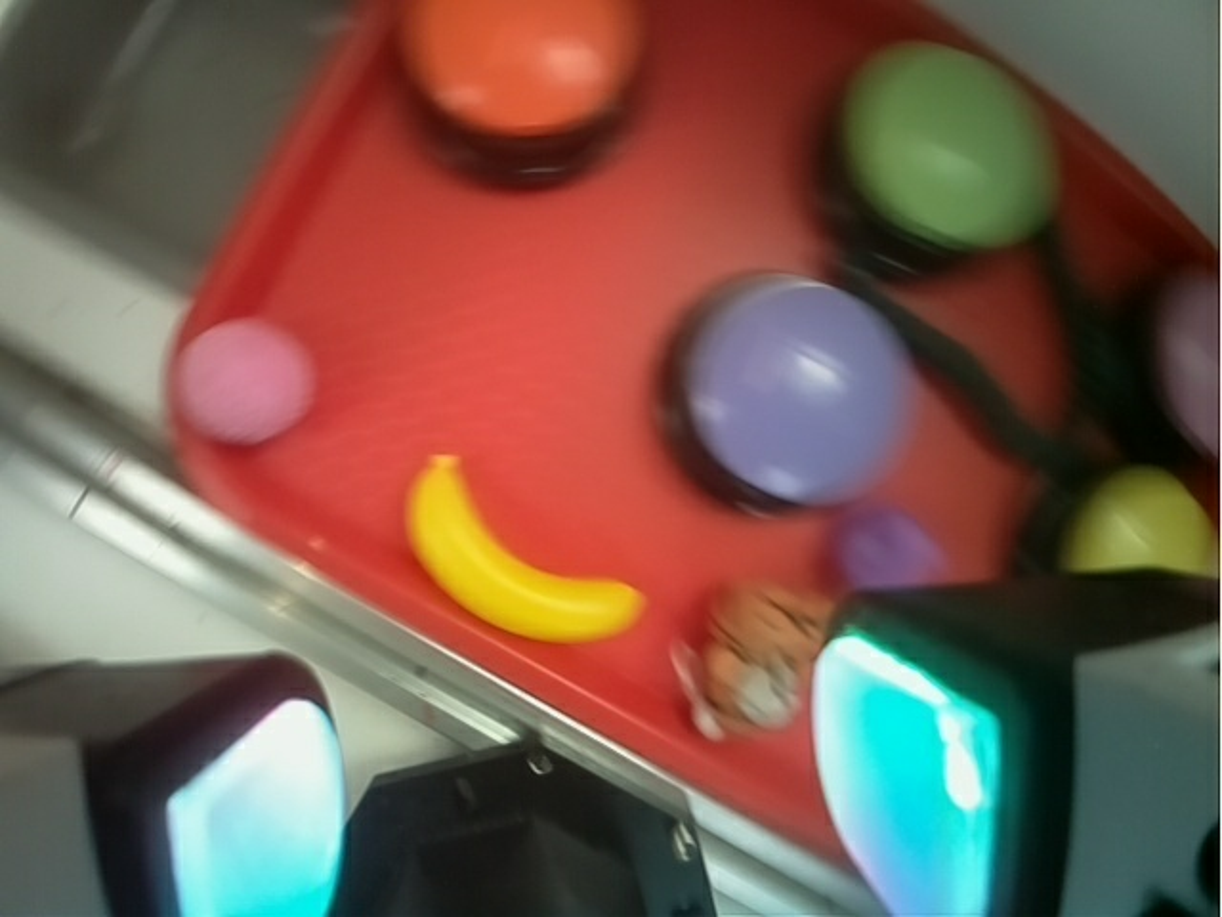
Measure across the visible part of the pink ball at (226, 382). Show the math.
Actual span ≈ 4.7 cm
Opposite edges: (174, 382), (314, 382)
Apparent span = 314 - 174 = 140 px
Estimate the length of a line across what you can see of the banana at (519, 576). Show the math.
Actual span ≈ 9.0 cm
Opposite edges: (409, 494), (602, 637)
Apparent span = √((602 - 409)² + (637 - 494)²) = 240 px
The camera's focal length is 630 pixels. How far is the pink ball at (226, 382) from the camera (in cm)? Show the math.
Distance from the camera = focal length × actual span / apparent span = 630 × 4.7 / 140 = 21.1 cm
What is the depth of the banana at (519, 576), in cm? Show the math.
Distance from the camera = focal length × actual span / apparent span = 630 × 9.0 / 240 = 23.6 cm
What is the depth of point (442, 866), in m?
0.213
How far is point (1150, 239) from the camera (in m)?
0.267
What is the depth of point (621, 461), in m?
0.250
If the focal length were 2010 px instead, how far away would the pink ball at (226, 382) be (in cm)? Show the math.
Distance from the camera = focal length × actual span / apparent span = 2010 × 4.7 / 140 = 67.5 cm
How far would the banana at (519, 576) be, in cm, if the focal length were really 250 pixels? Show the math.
Distance from the camera = focal length × actual span / apparent span = 250 × 9.0 / 240 = 9.4 cm
